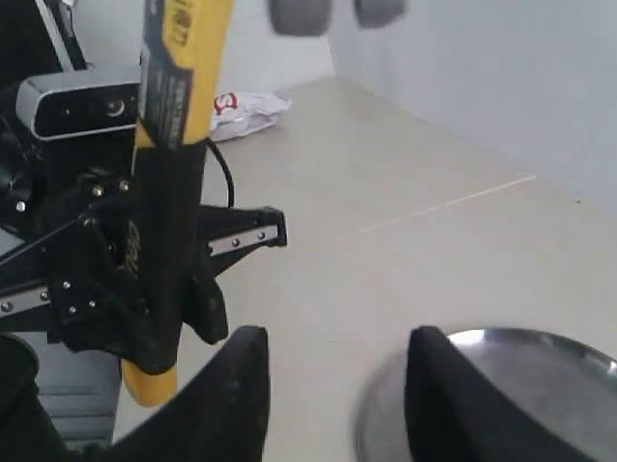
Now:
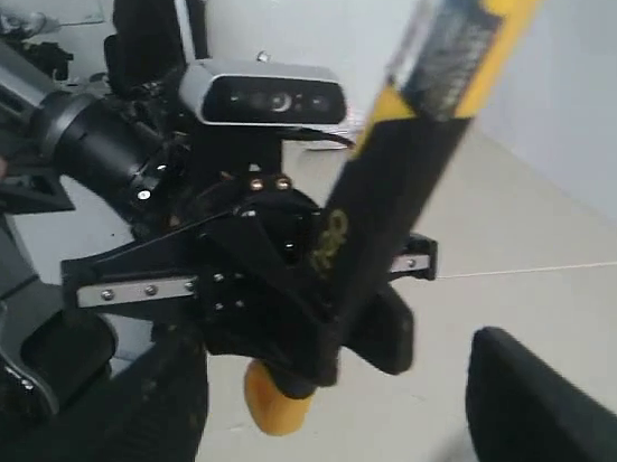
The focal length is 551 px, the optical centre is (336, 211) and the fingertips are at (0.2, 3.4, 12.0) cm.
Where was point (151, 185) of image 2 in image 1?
[25, 195]
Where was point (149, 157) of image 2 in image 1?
[18, 167]
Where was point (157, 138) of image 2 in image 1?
[20, 149]
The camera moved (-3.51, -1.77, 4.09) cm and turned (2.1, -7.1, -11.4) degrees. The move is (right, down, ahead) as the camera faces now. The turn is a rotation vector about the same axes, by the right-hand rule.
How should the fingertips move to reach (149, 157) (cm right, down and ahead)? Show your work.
Match in image 1: (18, 167)
Lens distortion: small, but the shift is too small to rely on once the turn is undone
Depth ≈ 34.3 cm
Right of the camera = (x − centre x) × depth / focal length = (149 − 336) × 34.3 / 551 = -11.6 cm
Down from the camera = (y − centre y) × depth / focal length = (157 − 211) × 34.3 / 551 = -3.4 cm
From the fingertips = (right, down, depth) − fingertips = (-11.6, -3.4, 34.3) − (0.2, 3.4, 12.0) = (-11.8, -6.8, 22.3) cm
Between the fingers? no
